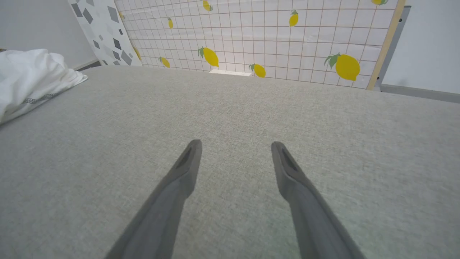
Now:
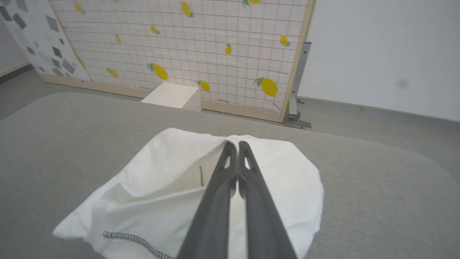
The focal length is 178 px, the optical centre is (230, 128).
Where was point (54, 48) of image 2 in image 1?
[114, 40]
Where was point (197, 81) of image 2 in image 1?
[250, 65]
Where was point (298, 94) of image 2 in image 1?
[383, 82]
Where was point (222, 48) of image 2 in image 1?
[285, 18]
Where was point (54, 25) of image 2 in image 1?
[114, 16]
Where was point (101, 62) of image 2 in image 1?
[154, 51]
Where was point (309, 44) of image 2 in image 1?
[409, 8]
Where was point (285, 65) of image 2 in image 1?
[375, 33]
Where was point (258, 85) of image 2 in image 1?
[331, 64]
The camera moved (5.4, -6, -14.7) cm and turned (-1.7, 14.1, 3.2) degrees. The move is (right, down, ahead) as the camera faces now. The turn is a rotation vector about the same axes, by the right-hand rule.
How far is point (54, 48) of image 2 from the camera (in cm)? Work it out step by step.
Same point in image 1: (114, 40)
Lens distortion: too large to triangulate
Depth by eye ≈ 105.2 cm
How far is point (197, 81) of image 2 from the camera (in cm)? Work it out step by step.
Same point in image 1: (250, 65)
Lens distortion: small
With the camera's turn undone = (250, 65) rotated by (1.7, -14.1, -3.2) degrees = (202, 59)
Parallax in y = 59 - 81 = -22 px
Pixels from centre = 59 - 128 = -69 px
Depth = (focal length · move down - pixels from centre · move ahead) / parallax = (178 · (-6) - (-69) · (-14.7)) / (-22) = (-1068 - 1014.3) / (-22) = -2082.3 / (-22) = 94.7 cm
